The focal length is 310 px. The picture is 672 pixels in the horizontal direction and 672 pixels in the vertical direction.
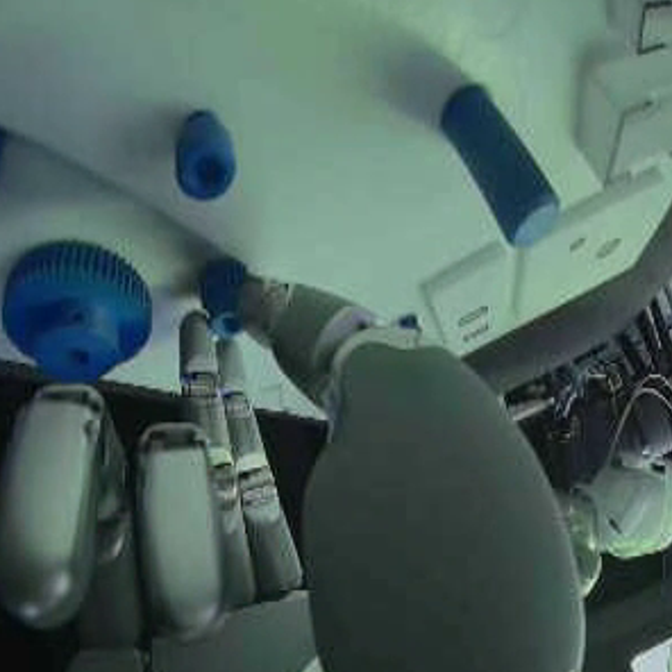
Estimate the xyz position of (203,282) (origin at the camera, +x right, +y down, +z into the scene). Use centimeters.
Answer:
(-5.2, -1.9, 11.6)

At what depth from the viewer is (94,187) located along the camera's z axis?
70 millimetres

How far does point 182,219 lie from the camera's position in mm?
86

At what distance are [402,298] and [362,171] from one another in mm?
98

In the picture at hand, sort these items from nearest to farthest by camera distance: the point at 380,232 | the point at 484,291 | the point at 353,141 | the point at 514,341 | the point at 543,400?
1. the point at 353,141
2. the point at 380,232
3. the point at 484,291
4. the point at 514,341
5. the point at 543,400

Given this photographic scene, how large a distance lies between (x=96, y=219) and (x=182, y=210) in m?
0.03

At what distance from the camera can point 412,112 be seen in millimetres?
81

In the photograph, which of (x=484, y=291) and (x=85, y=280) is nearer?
(x=85, y=280)

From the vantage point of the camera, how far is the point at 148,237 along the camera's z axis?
0.09 metres

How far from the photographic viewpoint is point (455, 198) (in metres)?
0.12

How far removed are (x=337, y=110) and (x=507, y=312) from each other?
0.714ft

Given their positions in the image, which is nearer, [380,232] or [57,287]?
[57,287]

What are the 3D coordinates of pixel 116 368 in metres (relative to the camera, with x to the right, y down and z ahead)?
(-0.119, 0.009, 0.140)

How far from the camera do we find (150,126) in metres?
0.06

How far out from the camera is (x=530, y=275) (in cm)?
19.5

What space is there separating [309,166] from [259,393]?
164 mm

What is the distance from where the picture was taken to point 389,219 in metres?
0.12

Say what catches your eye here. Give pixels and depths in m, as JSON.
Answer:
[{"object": "small blue peg", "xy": [225, 282], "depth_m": 0.112}, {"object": "blue gear", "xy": [73, 305], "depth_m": 0.084}]
